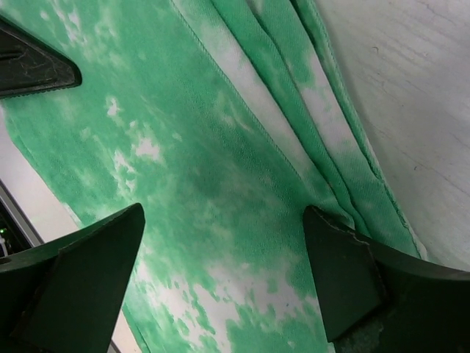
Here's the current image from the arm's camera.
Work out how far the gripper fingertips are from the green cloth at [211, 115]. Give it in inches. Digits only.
2.1
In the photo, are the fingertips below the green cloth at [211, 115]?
yes
